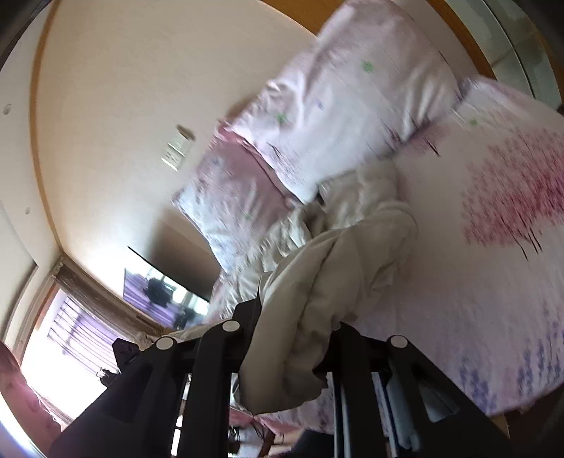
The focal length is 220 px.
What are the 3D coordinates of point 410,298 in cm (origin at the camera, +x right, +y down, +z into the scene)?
(15.7, 8.5, 21.9)

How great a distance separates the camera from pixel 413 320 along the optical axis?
0.651 feet

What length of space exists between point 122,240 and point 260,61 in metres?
1.332

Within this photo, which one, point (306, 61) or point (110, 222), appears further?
point (110, 222)

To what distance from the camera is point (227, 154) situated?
2.065 feet

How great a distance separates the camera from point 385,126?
365 millimetres

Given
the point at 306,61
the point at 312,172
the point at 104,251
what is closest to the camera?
the point at 306,61

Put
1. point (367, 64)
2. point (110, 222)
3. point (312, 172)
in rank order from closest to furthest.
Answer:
point (367, 64)
point (312, 172)
point (110, 222)

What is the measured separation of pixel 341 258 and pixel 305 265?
18 mm

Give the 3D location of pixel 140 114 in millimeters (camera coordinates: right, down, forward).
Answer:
(-540, -438, 613)

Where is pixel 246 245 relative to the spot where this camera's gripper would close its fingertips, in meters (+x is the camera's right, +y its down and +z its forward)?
(-0.114, 0.020, 0.579)

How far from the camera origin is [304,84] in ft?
1.237

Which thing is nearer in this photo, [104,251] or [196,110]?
[196,110]

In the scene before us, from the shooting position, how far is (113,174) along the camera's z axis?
0.824m

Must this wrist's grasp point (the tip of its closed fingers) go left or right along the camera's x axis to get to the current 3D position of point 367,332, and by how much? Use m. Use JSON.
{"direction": "right", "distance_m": 0.110}

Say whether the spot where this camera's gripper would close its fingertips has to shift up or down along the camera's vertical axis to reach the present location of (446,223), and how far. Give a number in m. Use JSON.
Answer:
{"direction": "up", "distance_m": 0.043}

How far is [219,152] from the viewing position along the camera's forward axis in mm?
632

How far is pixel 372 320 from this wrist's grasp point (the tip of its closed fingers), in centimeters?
18.7

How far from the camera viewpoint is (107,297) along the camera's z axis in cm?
223.4

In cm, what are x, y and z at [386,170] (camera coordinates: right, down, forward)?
(18.9, -10.3, 34.4)

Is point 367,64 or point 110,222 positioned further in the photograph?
point 110,222

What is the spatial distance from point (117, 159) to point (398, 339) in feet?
3.705

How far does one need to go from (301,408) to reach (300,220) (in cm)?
30.1

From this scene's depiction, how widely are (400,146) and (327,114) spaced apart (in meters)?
0.175

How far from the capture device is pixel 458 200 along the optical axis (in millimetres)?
226

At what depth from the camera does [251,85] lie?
526 millimetres

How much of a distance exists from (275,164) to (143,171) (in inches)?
24.88
